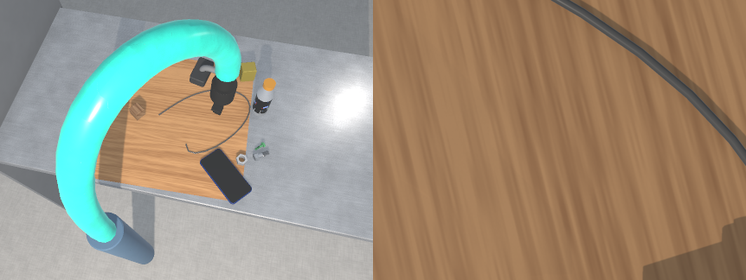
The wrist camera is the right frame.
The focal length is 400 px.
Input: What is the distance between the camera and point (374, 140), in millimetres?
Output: 172 millimetres
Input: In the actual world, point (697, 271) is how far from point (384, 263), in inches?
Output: 4.9 inches
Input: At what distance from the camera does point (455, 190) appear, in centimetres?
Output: 16.7 centimetres
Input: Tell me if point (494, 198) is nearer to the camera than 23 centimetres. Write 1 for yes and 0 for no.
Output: 1
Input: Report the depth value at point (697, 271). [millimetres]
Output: 156 millimetres
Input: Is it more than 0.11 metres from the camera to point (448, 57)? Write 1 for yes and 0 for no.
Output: 1
